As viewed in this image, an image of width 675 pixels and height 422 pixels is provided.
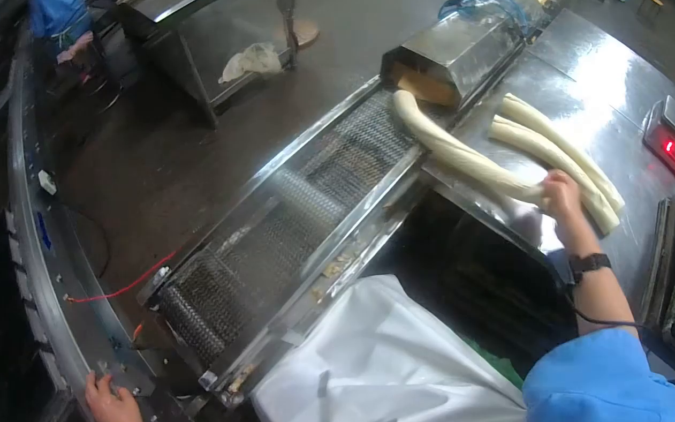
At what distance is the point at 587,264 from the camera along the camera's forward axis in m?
0.35

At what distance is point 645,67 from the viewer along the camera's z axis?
0.83m

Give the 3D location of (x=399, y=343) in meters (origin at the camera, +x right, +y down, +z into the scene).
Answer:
(0.106, 0.242, 0.556)

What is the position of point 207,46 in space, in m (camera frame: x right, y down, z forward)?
(-0.859, -1.013, 1.792)

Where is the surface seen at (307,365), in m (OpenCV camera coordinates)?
(-0.070, 0.324, 0.638)

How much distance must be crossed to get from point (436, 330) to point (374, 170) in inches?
12.56

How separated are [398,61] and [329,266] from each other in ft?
1.60

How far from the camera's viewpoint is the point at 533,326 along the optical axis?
60.1 centimetres

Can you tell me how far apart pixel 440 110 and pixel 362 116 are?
6.84 inches

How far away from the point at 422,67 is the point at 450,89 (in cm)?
8.1

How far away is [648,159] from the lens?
602 mm

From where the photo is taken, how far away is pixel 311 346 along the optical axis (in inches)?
26.23

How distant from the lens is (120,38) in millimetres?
1794

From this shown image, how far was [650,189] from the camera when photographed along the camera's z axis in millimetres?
557

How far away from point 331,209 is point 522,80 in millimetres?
629

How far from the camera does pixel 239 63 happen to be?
66.97 inches

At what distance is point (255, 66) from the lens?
1686mm
